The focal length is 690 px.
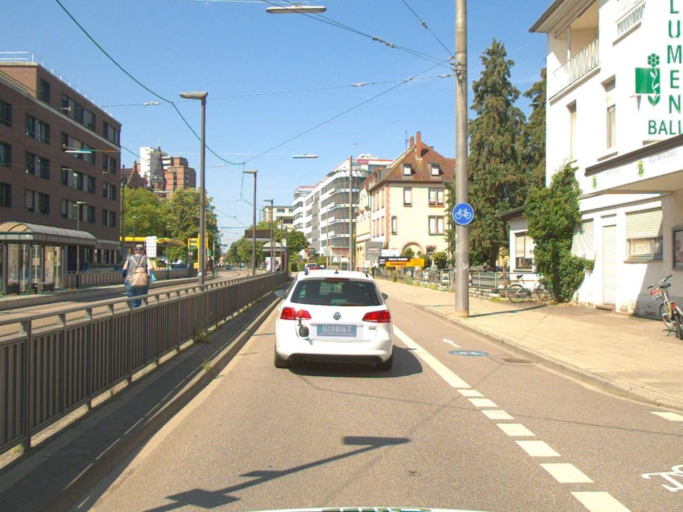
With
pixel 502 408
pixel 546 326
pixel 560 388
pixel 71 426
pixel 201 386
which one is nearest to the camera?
pixel 71 426

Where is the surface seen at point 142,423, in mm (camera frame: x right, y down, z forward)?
(-1829, 1471, 6354)

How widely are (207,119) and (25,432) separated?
34.2ft

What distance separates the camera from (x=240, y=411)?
7.57 m

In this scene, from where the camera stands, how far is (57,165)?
202 ft

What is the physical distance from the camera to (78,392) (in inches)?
238

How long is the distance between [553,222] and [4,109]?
144 feet

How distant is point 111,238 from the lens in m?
78.1

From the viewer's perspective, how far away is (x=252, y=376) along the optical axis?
9.85 metres

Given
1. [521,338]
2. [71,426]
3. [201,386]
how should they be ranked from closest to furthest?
[71,426]
[201,386]
[521,338]

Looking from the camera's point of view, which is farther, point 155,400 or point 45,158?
point 45,158

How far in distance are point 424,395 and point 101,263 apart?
72280 mm

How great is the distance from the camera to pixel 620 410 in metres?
7.47

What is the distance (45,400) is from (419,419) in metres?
3.58

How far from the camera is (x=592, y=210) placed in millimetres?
21779

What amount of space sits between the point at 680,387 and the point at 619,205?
12.2 m

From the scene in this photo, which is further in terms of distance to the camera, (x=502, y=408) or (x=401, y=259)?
(x=401, y=259)

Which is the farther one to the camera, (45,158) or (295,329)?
(45,158)

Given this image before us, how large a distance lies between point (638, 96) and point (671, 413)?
36.6 feet

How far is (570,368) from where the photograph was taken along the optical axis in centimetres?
1057

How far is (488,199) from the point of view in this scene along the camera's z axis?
47.3 meters

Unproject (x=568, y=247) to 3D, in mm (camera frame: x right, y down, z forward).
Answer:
(7979, -293, 24251)

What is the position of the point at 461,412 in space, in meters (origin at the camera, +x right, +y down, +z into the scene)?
(1.29, 1.60, 7.40)
